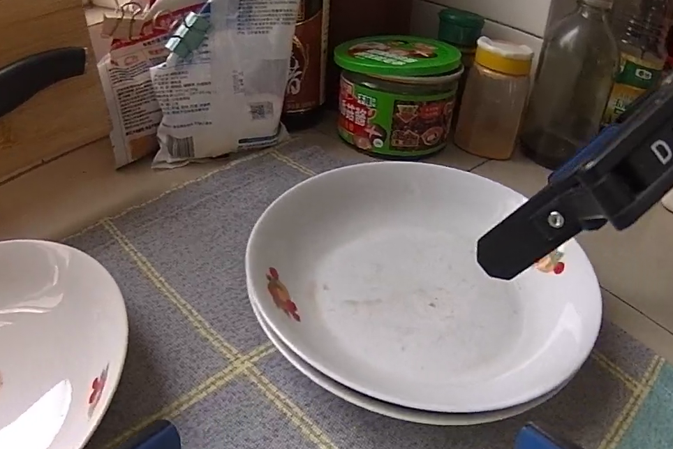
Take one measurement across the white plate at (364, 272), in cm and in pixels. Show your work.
Physical span ≈ 17.6 cm
Opposite edges: (248, 243), (598, 330)
Span in pixels = √((598 - 248)² + (330 - 243)²) = 361 px
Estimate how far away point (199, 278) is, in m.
0.29
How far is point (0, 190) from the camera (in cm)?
35.0
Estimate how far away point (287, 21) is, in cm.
34.3
